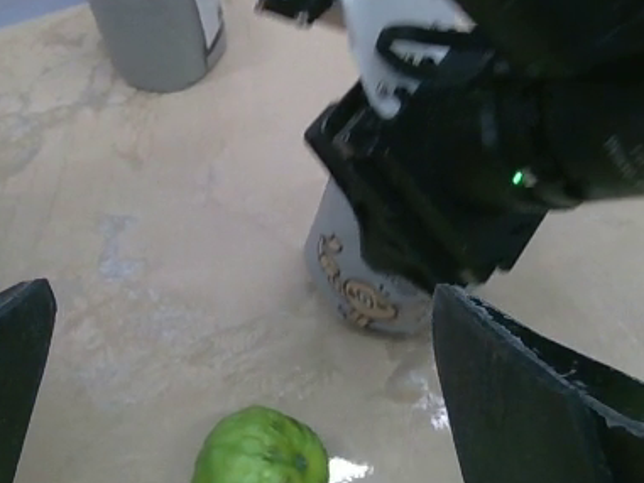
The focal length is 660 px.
Between the green fruit at (262,475) and pixel (453,215), the distance is 166 millimetres.
The camera's distance to the green fruit at (262,475) is greater than its distance to pixel (453,215) by 72 millimetres.
Of pixel (318,282) and pixel (293,460), the camera is closer to pixel (293,460).
